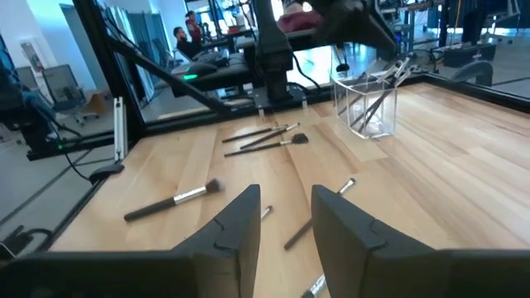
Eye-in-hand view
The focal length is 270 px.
If the gripper's shell got scuffed by the brush seen at <212, 187>, which side, left or right in the camera's view, would the scuff most likely be on? Answer: left
After a vertical cut through the gripper's center, which piece, left or right, should I keep to get rid of the silver ferrule seen at <185, 197>? Answer: right
